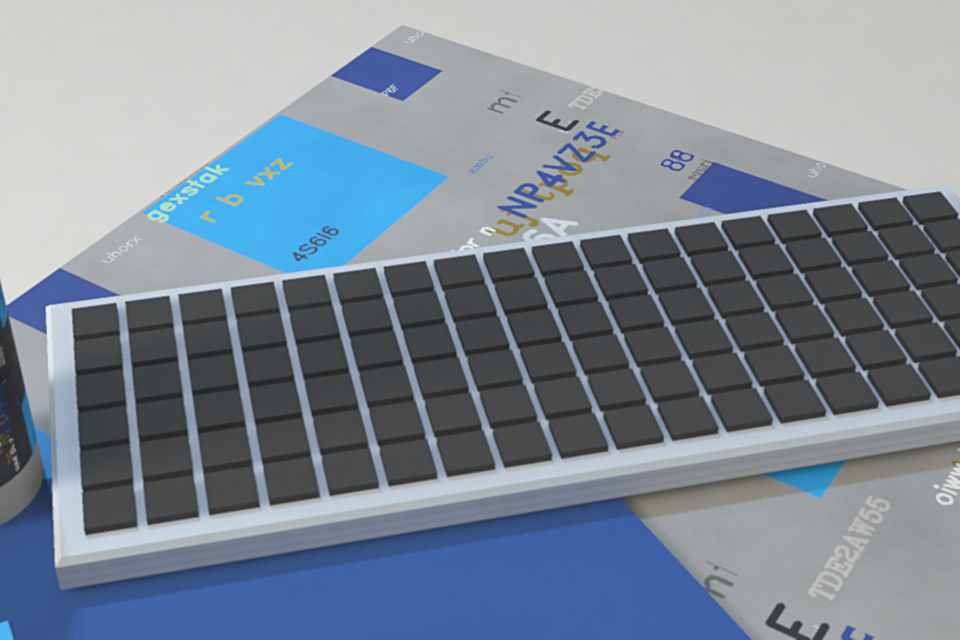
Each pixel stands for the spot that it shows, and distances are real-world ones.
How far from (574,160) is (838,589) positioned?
251 mm

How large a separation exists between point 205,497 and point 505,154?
24.3 cm

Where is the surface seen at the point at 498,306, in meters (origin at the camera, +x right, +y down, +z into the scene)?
(0.007, -0.005, 0.580)

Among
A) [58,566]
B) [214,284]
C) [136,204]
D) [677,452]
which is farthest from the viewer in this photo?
[136,204]

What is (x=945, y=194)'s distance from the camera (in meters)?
0.637

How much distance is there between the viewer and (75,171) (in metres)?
1.989

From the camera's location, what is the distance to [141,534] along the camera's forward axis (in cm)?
49.2

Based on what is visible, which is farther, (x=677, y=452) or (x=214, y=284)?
(x=214, y=284)

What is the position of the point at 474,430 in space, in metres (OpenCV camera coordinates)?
(-0.002, 0.037, 0.528)

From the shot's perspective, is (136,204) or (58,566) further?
(136,204)

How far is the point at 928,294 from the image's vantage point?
58.2 cm

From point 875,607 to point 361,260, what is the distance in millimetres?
244

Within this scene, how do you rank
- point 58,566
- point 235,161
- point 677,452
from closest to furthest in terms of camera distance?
point 58,566, point 677,452, point 235,161

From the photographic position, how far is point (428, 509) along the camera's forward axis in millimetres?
505

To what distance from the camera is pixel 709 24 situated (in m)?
2.292

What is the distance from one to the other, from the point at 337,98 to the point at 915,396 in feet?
1.007

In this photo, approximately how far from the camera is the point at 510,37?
2.259 m

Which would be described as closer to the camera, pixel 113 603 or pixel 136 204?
pixel 113 603

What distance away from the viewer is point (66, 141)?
2.043 metres

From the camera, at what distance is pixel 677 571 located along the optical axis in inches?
19.67

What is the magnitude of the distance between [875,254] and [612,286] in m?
0.103

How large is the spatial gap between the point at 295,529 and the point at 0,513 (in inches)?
3.83

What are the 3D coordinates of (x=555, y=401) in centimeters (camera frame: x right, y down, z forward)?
(2.5, 2.7, 53.6)
